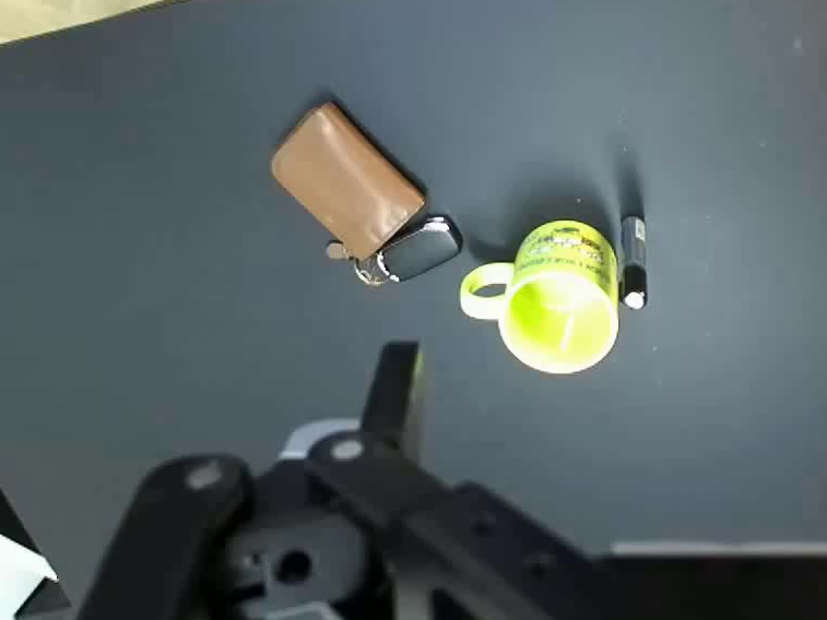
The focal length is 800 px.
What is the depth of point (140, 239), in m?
0.717
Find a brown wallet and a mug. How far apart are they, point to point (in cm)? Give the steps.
Brown wallet: pixel (334, 169), depth: about 63.2 cm
Mug: pixel (553, 311), depth: about 67.4 cm
Difference across the image: about 20.9 cm
Depth difference = 67.4 - 63.2 = 4.2 cm
Total distance = sqrt(difference across the image^2 + depth difference^2) = sqrt(20.9^2 + 4.2^2) = 21.3 cm
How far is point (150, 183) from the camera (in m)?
0.688
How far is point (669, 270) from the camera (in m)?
0.661
